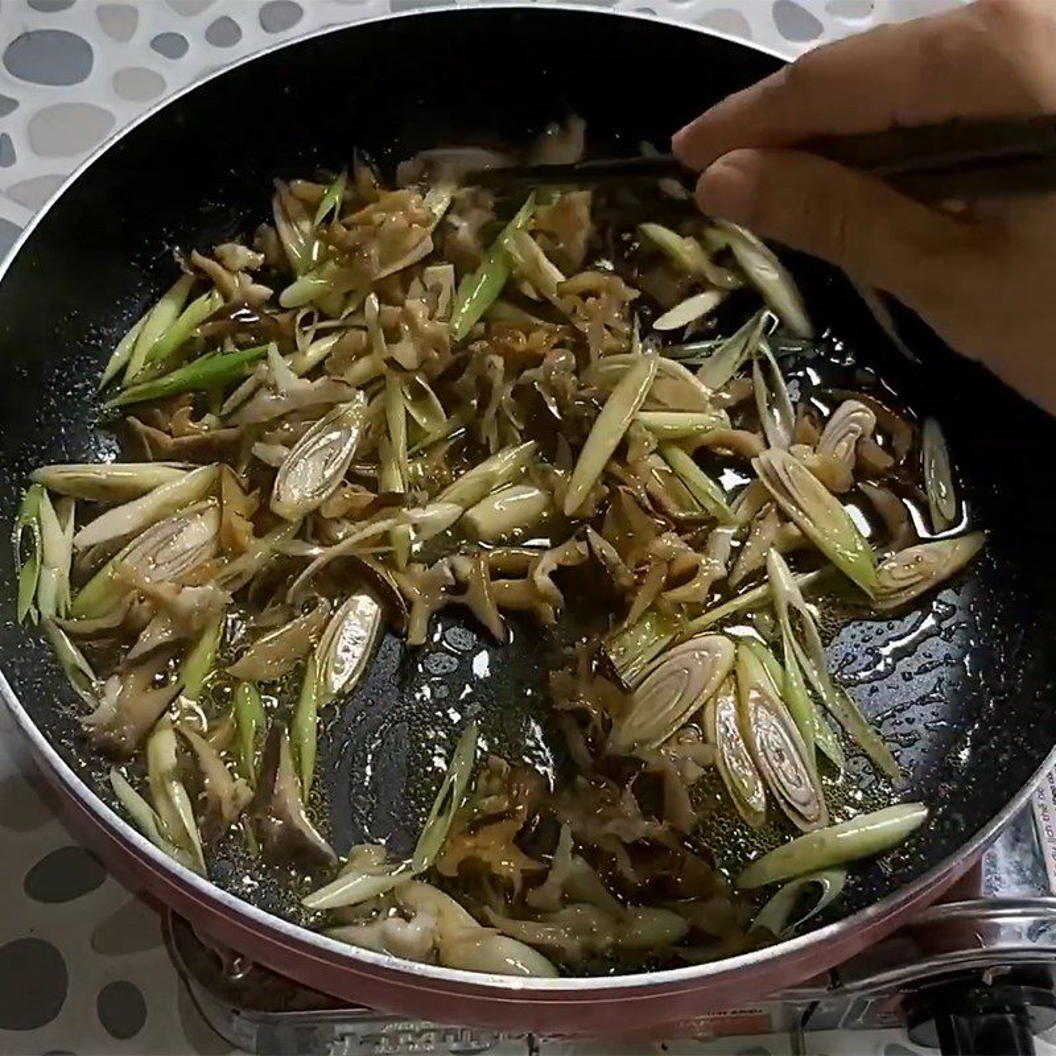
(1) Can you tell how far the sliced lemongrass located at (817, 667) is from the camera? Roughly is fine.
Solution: 16 in.
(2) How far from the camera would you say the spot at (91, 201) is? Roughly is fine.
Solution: 17 in.
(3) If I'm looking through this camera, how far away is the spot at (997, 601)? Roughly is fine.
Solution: 17 in.
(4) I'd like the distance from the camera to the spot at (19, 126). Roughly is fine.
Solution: 20 in.
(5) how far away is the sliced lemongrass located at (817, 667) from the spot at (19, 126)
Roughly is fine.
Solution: 10 in.
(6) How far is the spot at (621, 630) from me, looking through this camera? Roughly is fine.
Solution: 16 in.
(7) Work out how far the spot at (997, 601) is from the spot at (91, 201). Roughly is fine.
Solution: 9 in.
